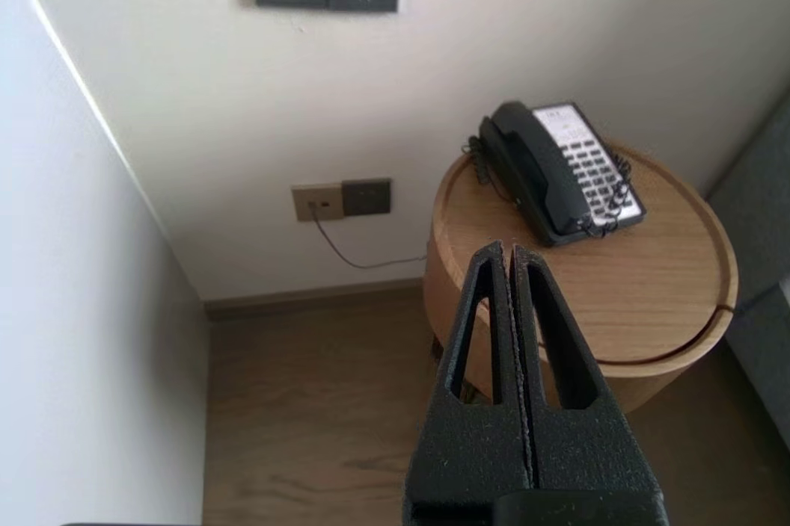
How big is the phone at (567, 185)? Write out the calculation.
Actual size ≈ 22.0 cm
Endpoints: (497, 110), (610, 231)
Size in pixels = √((610 − 497)² + (231 − 110)²) = 166 px
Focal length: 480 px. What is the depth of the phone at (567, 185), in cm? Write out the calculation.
Distance from the camera = focal length × actual size ÷ size in pixels = 480 × 22.0 ÷ 166 = 63.6 cm
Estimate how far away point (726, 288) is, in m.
0.616
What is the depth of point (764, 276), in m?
0.990
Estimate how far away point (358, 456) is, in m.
1.008
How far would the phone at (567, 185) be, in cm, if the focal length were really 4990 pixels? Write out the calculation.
Distance from the camera = focal length × actual size ÷ size in pixels = 4990 × 22.0 ÷ 166 = 661.3 cm
